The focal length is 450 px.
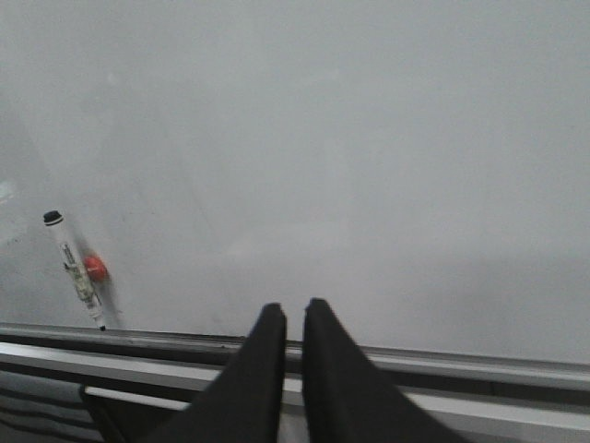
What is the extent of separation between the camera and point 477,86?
0.236m

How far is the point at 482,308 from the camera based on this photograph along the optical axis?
11.62 inches

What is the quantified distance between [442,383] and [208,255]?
211 millimetres

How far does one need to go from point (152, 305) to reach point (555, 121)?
1.231 ft

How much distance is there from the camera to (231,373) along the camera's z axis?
0.263 feet

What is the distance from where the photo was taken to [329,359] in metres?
0.087

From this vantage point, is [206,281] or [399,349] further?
[206,281]

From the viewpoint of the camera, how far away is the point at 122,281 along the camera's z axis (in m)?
0.450

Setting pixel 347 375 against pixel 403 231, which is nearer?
pixel 347 375

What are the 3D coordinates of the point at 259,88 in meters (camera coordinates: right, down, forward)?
(-0.025, -0.079, 0.289)

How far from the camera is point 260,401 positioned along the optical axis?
0.249 ft

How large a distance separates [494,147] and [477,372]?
0.163 meters

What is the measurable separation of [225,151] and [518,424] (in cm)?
28.5

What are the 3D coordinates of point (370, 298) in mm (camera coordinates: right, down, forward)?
(52, 63, 330)

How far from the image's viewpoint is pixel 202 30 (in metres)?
0.287

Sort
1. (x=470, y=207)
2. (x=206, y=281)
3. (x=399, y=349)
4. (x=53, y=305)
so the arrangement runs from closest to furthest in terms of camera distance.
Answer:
(x=470, y=207)
(x=399, y=349)
(x=206, y=281)
(x=53, y=305)

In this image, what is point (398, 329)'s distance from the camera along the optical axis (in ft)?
1.092

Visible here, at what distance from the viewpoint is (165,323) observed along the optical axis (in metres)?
0.453

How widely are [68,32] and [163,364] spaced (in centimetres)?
34.0

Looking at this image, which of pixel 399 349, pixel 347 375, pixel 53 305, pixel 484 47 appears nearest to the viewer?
pixel 347 375

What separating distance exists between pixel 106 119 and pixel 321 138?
0.594 ft

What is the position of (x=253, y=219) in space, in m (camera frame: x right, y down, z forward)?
(-0.034, 0.005, 0.341)

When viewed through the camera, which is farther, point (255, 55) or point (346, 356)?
point (255, 55)
